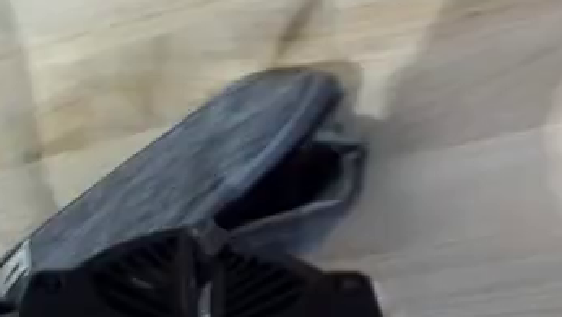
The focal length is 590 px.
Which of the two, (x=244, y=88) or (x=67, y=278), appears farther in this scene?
(x=244, y=88)

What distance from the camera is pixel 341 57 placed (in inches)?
11.84

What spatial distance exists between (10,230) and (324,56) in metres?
0.211

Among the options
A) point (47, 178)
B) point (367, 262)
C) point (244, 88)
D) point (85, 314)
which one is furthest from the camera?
point (47, 178)

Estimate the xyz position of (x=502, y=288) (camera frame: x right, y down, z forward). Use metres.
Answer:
(0.106, 0.063, 0.302)

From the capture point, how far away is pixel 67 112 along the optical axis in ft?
1.073

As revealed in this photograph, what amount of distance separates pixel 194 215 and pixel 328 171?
0.068m

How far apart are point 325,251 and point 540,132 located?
113 millimetres

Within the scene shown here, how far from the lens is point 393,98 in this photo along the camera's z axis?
29.9 cm

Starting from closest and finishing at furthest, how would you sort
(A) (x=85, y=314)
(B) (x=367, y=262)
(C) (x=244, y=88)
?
(A) (x=85, y=314) < (C) (x=244, y=88) < (B) (x=367, y=262)

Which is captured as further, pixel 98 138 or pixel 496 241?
pixel 98 138

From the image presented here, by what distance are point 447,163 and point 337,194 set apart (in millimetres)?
58

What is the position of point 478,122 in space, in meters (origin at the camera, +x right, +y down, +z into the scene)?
(0.090, -0.016, 0.294)

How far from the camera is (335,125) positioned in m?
0.295

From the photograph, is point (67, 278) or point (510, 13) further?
point (510, 13)

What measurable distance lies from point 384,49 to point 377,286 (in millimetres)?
118

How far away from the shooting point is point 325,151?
280mm

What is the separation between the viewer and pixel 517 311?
11.89 inches

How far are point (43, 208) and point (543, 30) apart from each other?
0.898 ft

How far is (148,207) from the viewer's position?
0.261 metres

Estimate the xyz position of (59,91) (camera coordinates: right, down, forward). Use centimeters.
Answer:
(-12.5, -3.8, 32.6)

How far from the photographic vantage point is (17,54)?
1.075ft

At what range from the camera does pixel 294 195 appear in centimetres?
27.7
